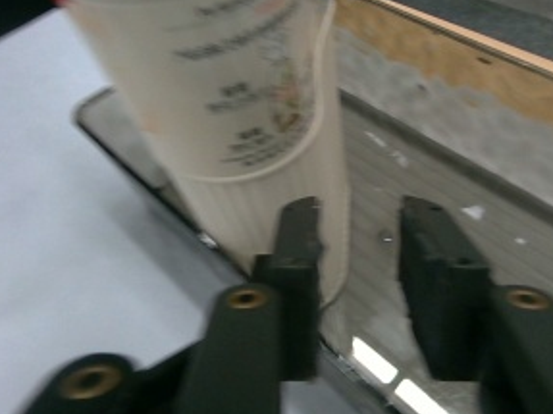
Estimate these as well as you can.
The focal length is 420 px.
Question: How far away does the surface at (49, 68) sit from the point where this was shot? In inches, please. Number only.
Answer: 14.5

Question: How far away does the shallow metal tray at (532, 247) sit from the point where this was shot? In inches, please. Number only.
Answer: 7.9

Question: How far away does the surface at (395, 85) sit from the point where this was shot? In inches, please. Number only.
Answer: 9.8

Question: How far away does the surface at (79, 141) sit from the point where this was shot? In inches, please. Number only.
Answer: 12.2

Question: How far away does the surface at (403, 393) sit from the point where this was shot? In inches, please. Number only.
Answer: 7.0

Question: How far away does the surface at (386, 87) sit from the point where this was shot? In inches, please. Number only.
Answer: 10.1

